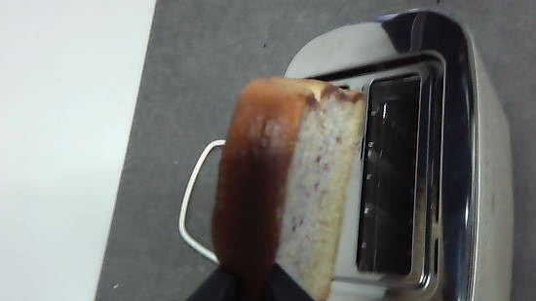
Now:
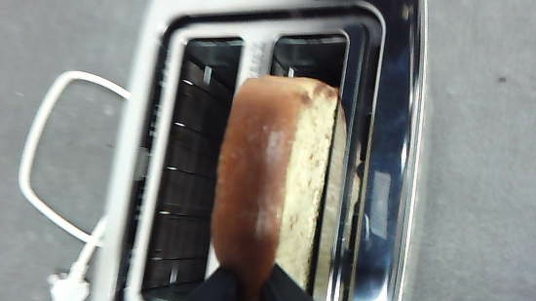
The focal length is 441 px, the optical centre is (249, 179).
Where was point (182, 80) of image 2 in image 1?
hidden
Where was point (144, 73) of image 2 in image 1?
hidden
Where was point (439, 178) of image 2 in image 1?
[526, 186]
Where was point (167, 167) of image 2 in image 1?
hidden
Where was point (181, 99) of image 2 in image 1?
hidden
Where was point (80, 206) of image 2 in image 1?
hidden
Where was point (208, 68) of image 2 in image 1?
hidden
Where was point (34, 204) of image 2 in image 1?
[190, 243]
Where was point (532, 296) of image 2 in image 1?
out of view
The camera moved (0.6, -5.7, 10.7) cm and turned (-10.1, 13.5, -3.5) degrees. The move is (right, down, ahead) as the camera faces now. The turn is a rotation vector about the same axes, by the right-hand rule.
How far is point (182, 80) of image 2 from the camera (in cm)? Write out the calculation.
In image 1: hidden, so can't triangulate
Depth ≈ 24.7 cm
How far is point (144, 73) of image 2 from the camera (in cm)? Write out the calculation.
In image 1: hidden, so can't triangulate
Depth ≈ 24.2 cm
